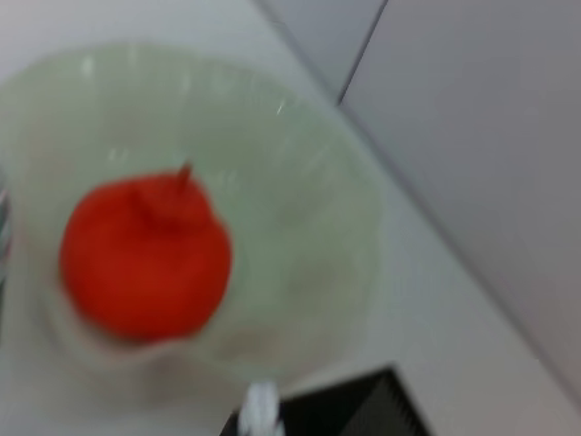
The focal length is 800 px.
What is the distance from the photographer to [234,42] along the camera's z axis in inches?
23.41

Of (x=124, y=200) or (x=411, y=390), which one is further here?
(x=411, y=390)

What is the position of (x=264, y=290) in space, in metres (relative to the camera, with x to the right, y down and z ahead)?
(-0.014, 0.040, 0.442)

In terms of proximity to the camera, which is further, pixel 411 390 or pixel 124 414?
pixel 411 390

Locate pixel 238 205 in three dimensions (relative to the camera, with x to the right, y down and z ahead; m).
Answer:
(-0.031, -0.007, 0.477)

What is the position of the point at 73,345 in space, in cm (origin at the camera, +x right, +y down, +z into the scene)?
(-10.5, 6.2, 38.9)

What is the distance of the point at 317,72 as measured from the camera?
59.7cm

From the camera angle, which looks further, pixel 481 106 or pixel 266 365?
pixel 481 106

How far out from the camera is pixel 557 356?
47.7 centimetres

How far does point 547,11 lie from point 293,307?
0.208 meters

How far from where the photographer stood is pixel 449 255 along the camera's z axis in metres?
0.518

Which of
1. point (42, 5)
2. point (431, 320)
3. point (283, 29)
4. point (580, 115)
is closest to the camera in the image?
point (580, 115)

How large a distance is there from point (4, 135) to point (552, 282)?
0.315 metres

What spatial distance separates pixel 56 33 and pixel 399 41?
0.227 metres

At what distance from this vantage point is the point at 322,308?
422 mm

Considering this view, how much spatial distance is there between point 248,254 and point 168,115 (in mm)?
98

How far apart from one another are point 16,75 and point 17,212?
0.071m

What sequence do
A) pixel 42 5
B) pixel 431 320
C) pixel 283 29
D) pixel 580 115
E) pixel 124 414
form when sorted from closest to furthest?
pixel 124 414 < pixel 580 115 < pixel 431 320 < pixel 42 5 < pixel 283 29

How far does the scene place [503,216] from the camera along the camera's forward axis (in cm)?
48.6

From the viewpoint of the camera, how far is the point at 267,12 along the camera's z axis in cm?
63.1

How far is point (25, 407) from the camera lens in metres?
0.364

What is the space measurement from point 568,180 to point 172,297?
0.747 ft

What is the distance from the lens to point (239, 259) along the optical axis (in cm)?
45.3
